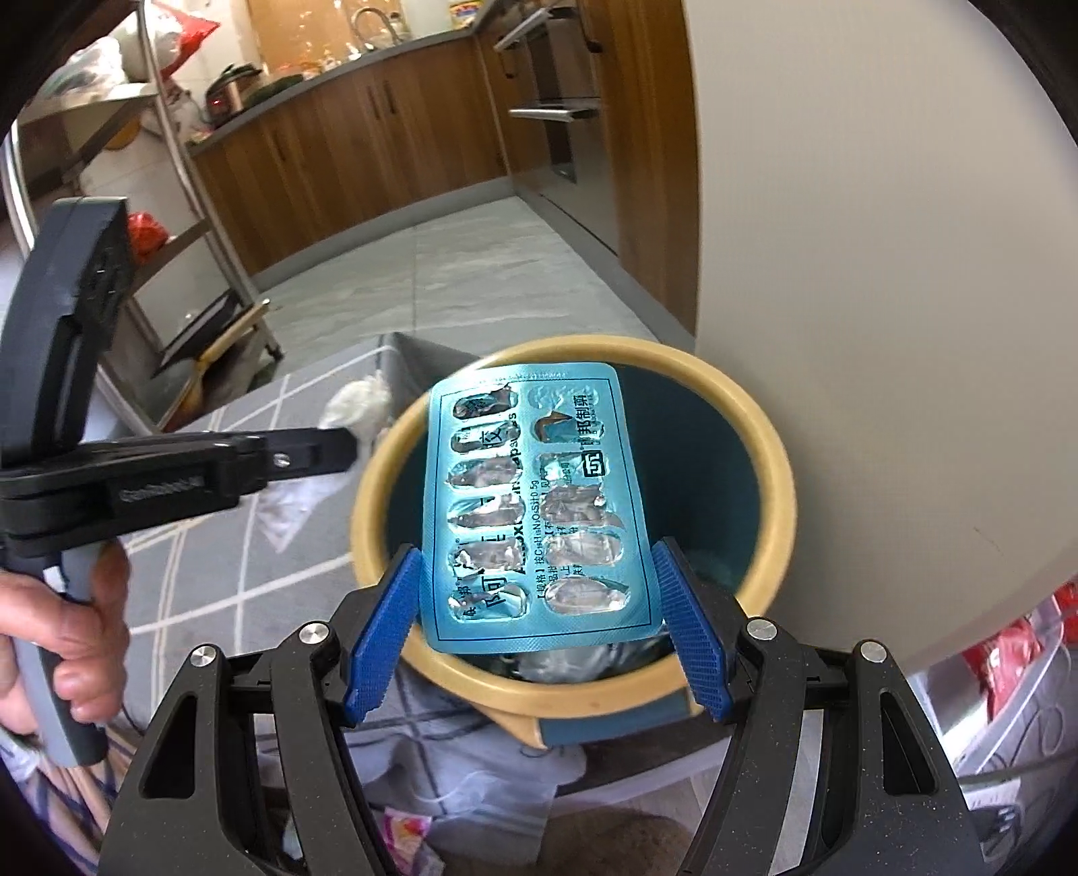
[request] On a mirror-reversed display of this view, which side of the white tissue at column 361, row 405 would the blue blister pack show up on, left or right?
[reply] left
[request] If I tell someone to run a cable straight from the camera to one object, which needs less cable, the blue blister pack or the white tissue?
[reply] the blue blister pack
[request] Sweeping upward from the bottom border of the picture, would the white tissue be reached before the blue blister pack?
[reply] no
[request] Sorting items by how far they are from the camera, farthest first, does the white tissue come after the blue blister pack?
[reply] no
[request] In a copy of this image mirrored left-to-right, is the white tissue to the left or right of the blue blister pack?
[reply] right
